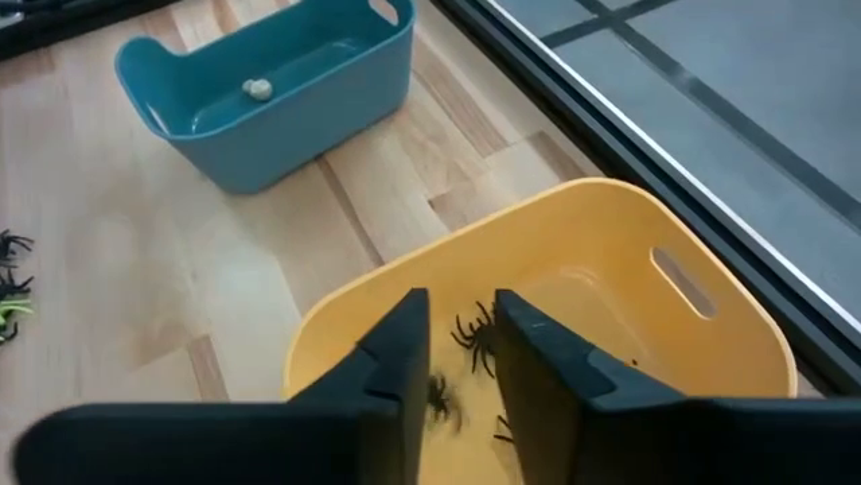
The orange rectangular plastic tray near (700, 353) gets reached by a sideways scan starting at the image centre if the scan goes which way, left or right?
Right
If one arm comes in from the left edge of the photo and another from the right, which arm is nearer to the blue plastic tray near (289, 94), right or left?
Left
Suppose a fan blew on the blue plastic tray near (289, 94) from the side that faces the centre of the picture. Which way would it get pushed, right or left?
Left
